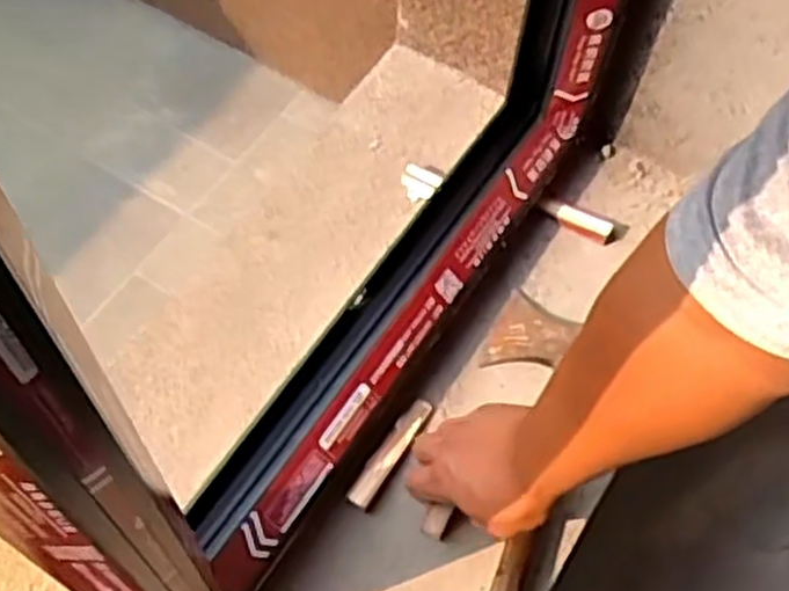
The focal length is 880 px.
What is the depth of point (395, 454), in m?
0.787
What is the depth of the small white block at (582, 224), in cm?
91.2
